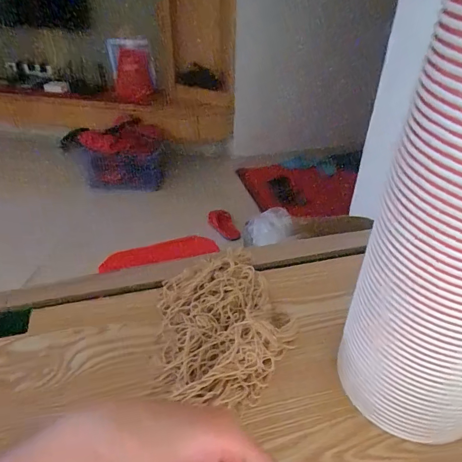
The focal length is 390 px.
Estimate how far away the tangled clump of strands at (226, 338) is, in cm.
52.0
